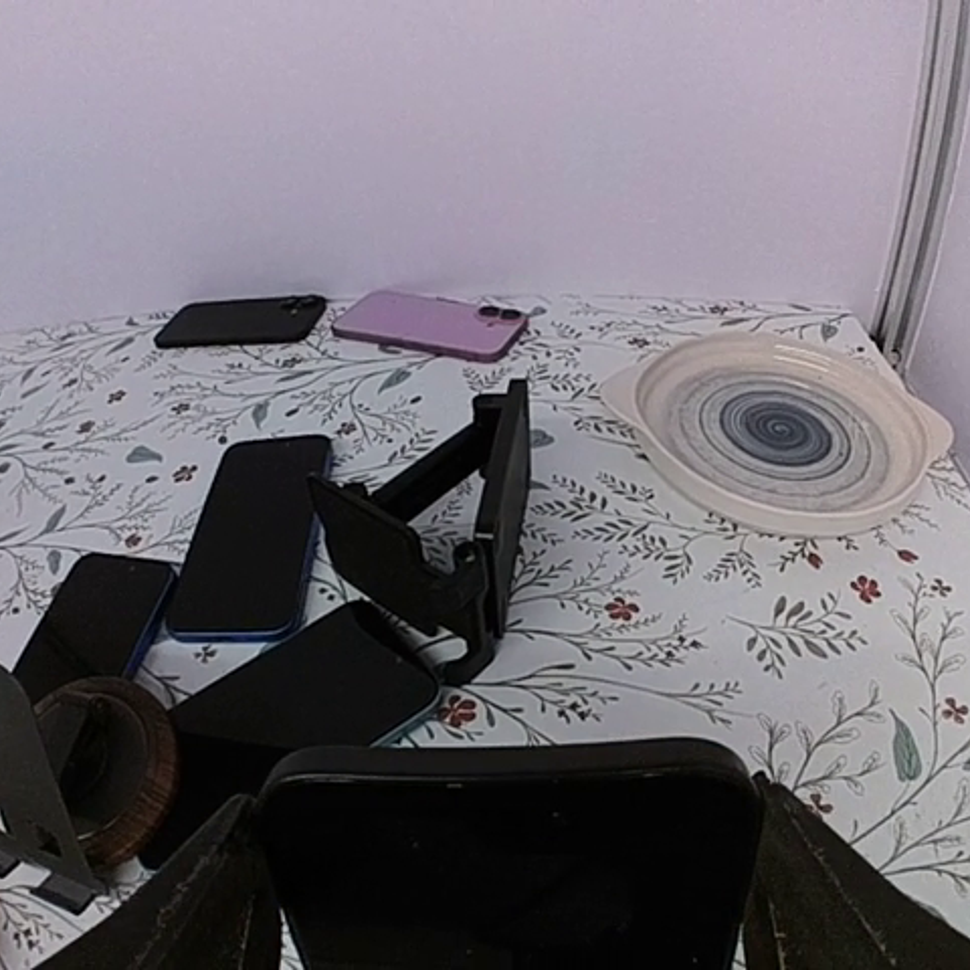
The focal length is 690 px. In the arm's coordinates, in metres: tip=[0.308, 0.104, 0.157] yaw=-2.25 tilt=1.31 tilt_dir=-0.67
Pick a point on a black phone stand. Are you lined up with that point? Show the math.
Black phone stand: at (374, 550)
Where the gripper would land if it went straight down: (511, 832)
Gap right in the picture ~ -0.059 m
Gap up in the picture ~ 0.164 m
Picture right, in the arm's axes = (cos(yaw), sin(yaw)) = (cos(-2.25), sin(-2.25)) = (-0.628, -0.778)
Picture up, in the arm's axes = (-sin(yaw), cos(yaw)) = (0.778, -0.628)
Move = gap right * picture right + gap up * picture up = -0.059 * (-0.628, -0.778) + 0.164 * (0.778, -0.628) = (0.165, -0.057) m
Goal = tip + move = (0.308, 0.104) + (0.165, -0.057) = (0.473, 0.047) m
Length of the move = sqrt(0.165**2 + (-0.057)**2) = 0.175 m
Lined up (within 0.02 m)? 0.175 >= 0.02, so no
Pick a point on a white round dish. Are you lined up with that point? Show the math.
White round dish: at (774, 433)
Where the gripper would land if it went straight down: (511, 832)
Gap right in the picture ~ 0.158 m
Gap up in the picture ~ 0.277 m
Picture right, in the arm's axes = (cos(yaw), sin(yaw)) = (cos(-2.25), sin(-2.25)) = (-0.628, -0.778)
Picture up, in the arm's axes = (-sin(yaw), cos(yaw)) = (0.778, -0.628)
Move = gap right * picture right + gap up * picture up = 0.158 * (-0.628, -0.778) + 0.277 * (0.778, -0.628) = (0.116, -0.297) m
Goal = tip + move = (0.308, 0.104) + (0.116, -0.297) = (0.424, -0.193) m
Length of the move = sqrt(0.116**2 + (-0.297)**2) = 0.319 m
Lined up (within 0.02 m)? 0.319 >= 0.02, so no
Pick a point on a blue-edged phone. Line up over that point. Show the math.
Blue-edged phone: at (98, 627)
Where the gripper would land if it went straight down: (511, 832)
Gap right in the picture ~ -0.209 m
Gap up in the picture ~ 0.146 m
Picture right, in the arm's axes = (cos(yaw), sin(yaw)) = (cos(-2.25), sin(-2.25)) = (-0.628, -0.778)
Picture up, in the arm's axes = (-sin(yaw), cos(yaw)) = (0.778, -0.628)
Move = gap right * picture right + gap up * picture up = -0.209 * (-0.628, -0.778) + 0.146 * (0.778, -0.628) = (0.245, 0.071) m
Goal = tip + move = (0.308, 0.104) + (0.245, 0.071) = (0.553, 0.175) m
Length of the move = sqrt(0.245**2 + 0.071**2) = 0.255 m
Already lined up (within 0.02 m)? 0.255 >= 0.02, so no
